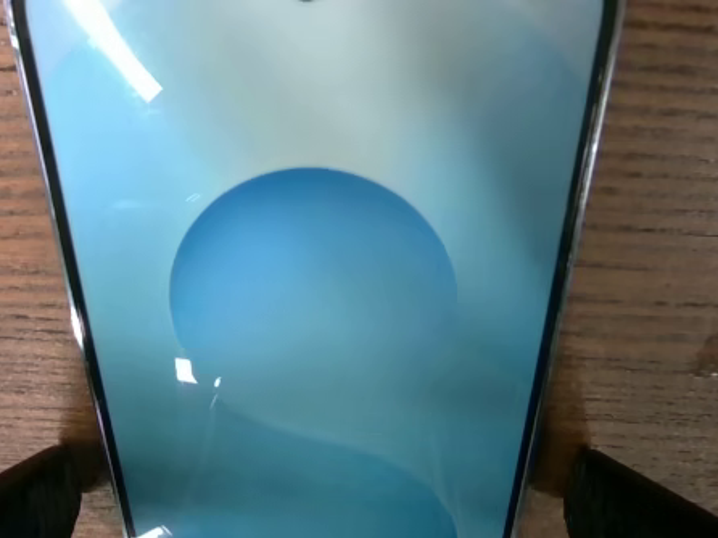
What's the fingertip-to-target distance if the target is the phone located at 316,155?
6 centimeters
